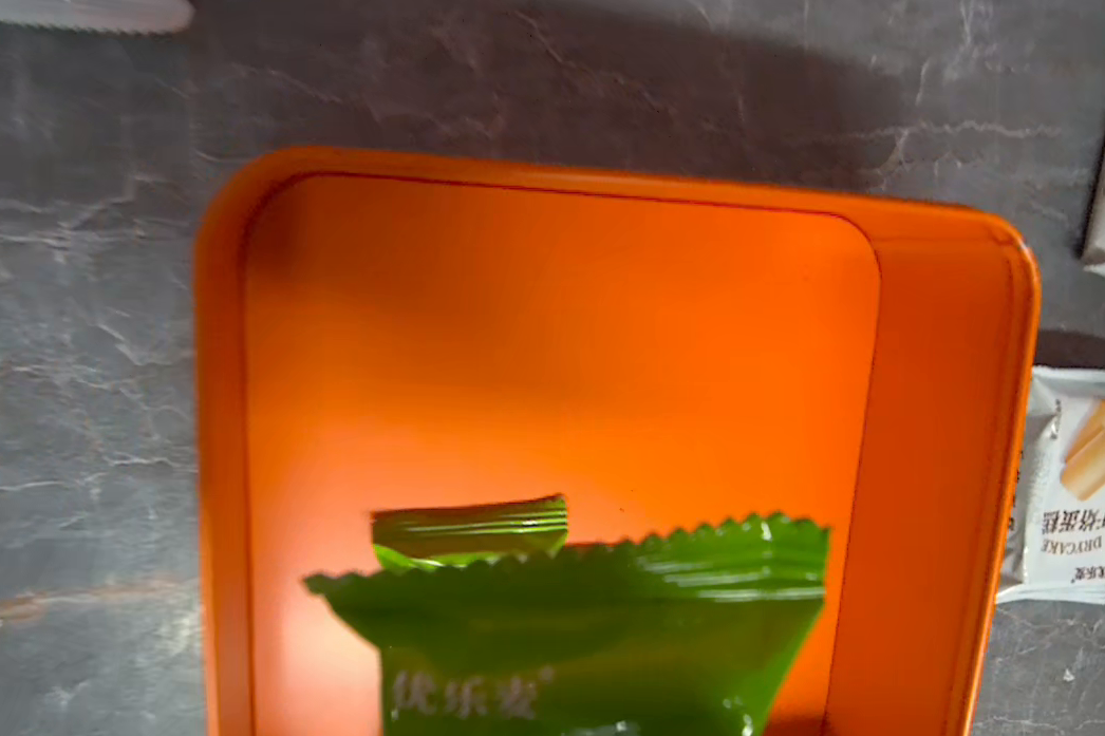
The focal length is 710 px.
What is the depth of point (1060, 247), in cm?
24.0
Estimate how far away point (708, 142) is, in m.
0.203
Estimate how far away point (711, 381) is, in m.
0.215
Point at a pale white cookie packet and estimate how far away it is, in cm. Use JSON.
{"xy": [1085, 410], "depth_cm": 23.7}
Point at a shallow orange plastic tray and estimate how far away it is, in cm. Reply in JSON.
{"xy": [691, 352], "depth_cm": 21.1}
